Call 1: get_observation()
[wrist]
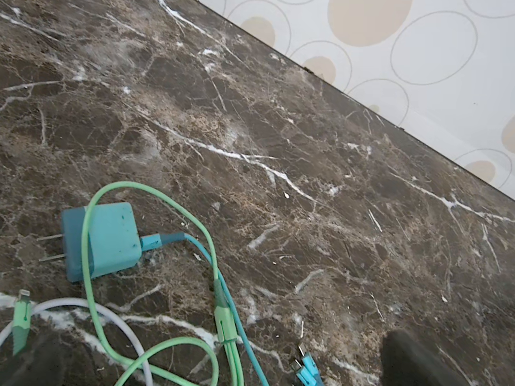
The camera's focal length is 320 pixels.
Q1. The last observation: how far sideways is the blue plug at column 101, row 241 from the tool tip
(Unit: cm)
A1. Left by 7.5 centimeters

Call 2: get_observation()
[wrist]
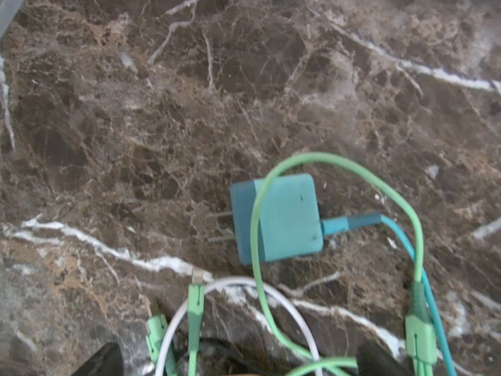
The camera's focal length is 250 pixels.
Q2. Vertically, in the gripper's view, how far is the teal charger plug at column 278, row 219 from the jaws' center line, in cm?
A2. Up by 2.9 centimeters

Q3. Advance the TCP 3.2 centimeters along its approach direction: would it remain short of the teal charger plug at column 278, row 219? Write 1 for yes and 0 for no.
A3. 1

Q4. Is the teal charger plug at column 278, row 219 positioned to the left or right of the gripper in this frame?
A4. Right

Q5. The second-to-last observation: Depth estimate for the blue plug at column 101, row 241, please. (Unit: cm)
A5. 21.2 centimeters

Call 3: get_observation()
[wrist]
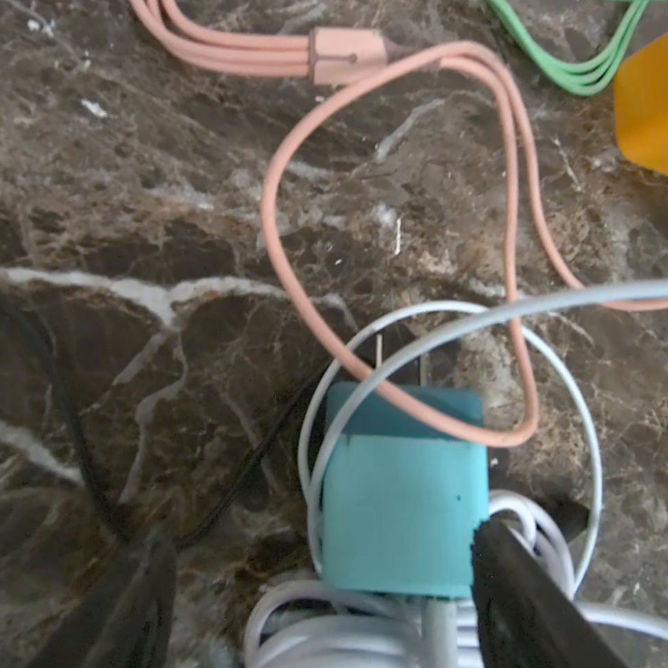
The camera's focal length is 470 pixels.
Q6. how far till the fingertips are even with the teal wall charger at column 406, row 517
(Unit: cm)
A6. 1.4 centimeters

